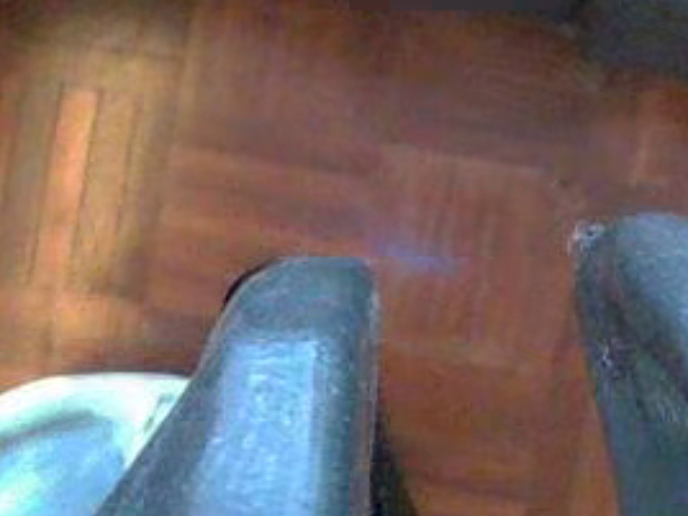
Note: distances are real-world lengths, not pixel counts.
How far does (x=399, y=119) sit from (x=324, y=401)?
60.8 cm

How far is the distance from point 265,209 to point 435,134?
122 mm

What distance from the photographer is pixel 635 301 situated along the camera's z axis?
0.081m

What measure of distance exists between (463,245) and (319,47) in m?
0.160

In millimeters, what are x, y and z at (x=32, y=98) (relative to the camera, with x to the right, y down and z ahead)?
(-204, -106, 696)

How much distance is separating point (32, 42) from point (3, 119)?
0.054 metres

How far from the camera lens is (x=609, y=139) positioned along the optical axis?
0.657 metres

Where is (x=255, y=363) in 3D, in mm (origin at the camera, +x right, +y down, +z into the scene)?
(-6, 7, 72)

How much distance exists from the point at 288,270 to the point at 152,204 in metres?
0.618

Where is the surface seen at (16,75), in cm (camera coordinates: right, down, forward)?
(-21.4, -12.1, 69.6)

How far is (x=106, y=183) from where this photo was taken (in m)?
0.696

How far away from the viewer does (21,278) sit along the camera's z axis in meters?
0.710

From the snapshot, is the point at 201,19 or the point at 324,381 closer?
the point at 324,381

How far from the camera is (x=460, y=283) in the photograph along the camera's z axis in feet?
2.218

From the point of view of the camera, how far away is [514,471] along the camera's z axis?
68.4 cm

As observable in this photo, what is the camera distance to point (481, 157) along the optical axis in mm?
665

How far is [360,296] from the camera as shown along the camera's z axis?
3.42 inches

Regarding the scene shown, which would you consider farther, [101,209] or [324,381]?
[101,209]

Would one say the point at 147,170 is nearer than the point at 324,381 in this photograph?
No

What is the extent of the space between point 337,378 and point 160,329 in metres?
0.641

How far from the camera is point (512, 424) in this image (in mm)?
682
